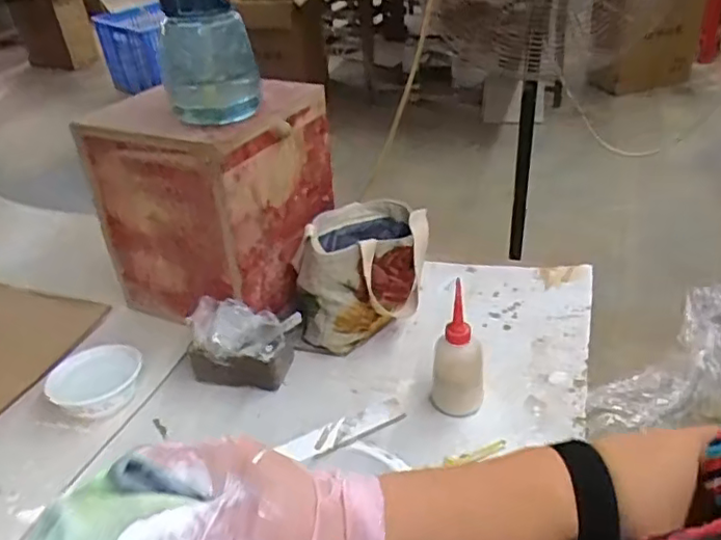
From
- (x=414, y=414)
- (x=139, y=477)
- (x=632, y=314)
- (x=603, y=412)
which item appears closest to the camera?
(x=139, y=477)

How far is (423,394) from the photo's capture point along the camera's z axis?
0.821 meters

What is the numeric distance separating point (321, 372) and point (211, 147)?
0.324m

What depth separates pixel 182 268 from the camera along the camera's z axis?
87.7 cm

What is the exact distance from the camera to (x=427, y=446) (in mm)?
722

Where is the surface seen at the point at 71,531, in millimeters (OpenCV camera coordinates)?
(-115, 103, 249)

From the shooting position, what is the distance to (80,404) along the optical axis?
760 millimetres

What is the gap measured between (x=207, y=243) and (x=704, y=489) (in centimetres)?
65.0

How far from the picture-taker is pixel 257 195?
827 millimetres

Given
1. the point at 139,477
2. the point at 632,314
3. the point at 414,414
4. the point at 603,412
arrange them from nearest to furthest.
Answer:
the point at 139,477
the point at 414,414
the point at 603,412
the point at 632,314

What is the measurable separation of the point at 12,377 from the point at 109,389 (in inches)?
6.88

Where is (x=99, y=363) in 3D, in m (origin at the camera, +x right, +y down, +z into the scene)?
(-0.335, 0.120, 0.805)

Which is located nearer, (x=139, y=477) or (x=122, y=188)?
(x=139, y=477)

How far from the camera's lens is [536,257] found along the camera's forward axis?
247.9cm

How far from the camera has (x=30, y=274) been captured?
1184 mm

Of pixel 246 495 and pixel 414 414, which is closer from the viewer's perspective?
pixel 246 495

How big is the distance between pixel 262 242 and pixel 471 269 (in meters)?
0.361

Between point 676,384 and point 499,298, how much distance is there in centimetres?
92.2

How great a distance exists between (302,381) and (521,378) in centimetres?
28.4

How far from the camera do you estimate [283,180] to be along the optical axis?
2.839 feet

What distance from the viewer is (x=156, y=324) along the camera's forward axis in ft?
3.141

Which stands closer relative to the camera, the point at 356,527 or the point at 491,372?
the point at 356,527

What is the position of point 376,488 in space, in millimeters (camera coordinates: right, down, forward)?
(8, 108, 310)
